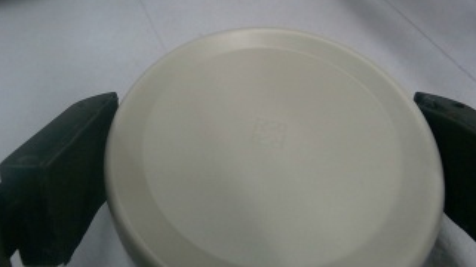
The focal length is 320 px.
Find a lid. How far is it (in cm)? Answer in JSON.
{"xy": [276, 149], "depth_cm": 7.2}
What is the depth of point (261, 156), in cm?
7.2
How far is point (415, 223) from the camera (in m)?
0.06
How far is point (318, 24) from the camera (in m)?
0.13
